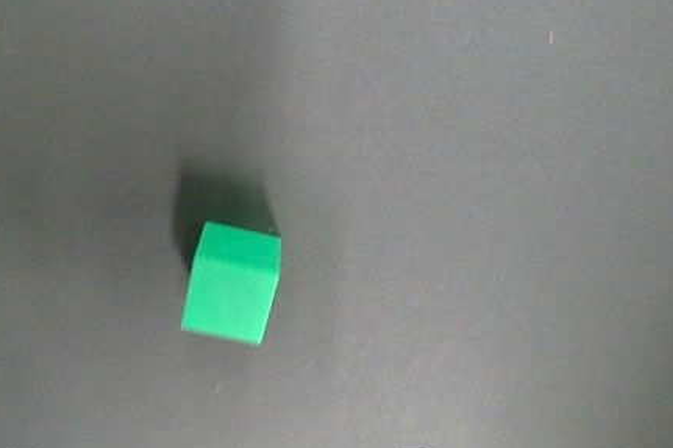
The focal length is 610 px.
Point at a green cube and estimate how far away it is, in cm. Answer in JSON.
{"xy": [236, 263], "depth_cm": 24.1}
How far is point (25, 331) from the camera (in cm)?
30.0
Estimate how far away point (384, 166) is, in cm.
25.3
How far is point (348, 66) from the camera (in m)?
0.235
